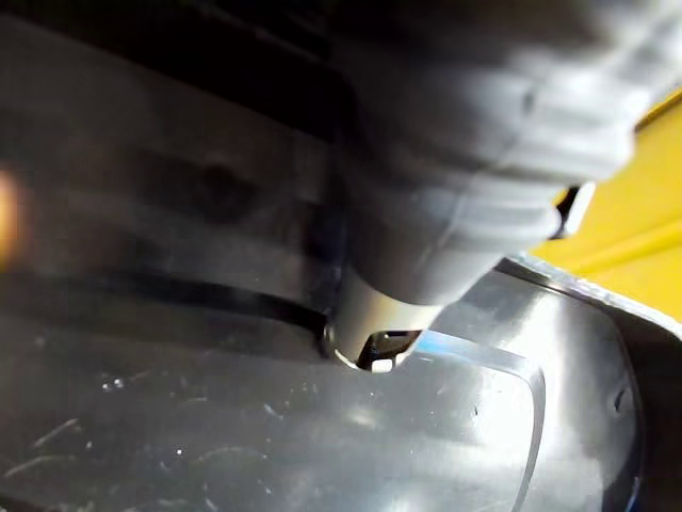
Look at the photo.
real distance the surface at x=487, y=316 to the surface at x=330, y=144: 0.092 metres.
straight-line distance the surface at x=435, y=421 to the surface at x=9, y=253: 0.142 metres.
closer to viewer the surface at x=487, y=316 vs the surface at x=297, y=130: The surface at x=297, y=130.
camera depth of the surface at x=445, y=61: 0.041 metres.
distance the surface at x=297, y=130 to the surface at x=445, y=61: 0.069 metres.
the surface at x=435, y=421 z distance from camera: 0.124 metres.
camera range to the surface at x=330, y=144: 0.105 metres.
